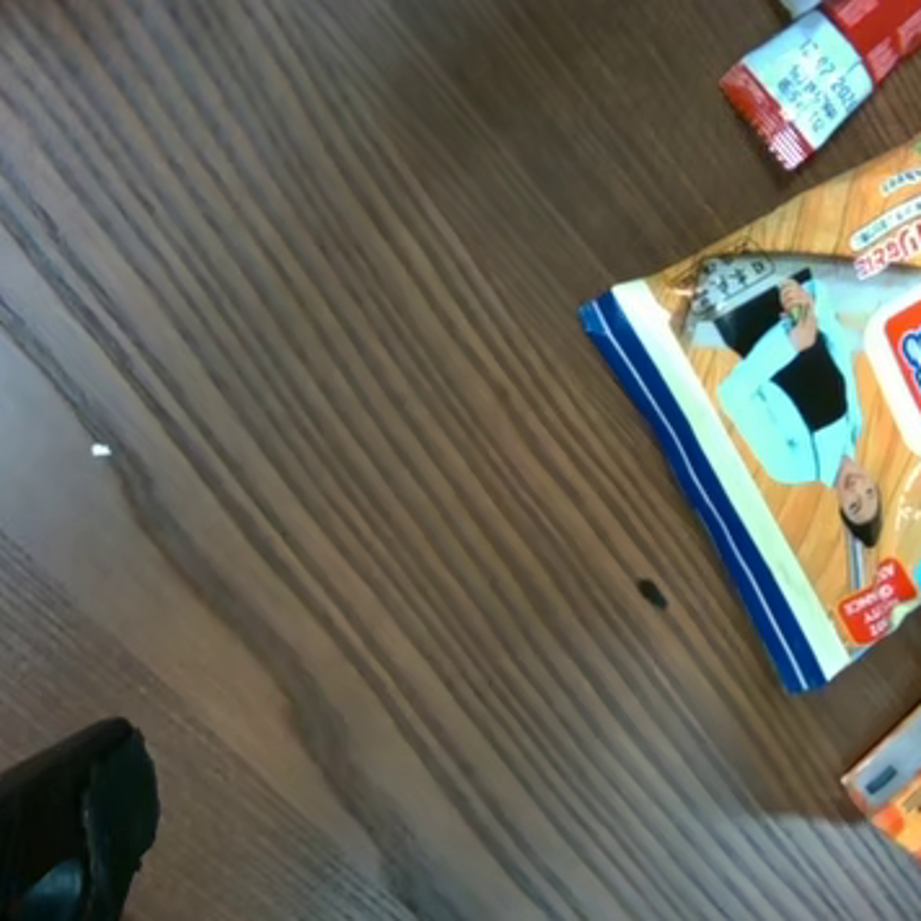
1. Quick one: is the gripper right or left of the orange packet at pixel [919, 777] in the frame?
Left.
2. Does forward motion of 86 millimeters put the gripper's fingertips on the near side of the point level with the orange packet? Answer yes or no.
Yes.
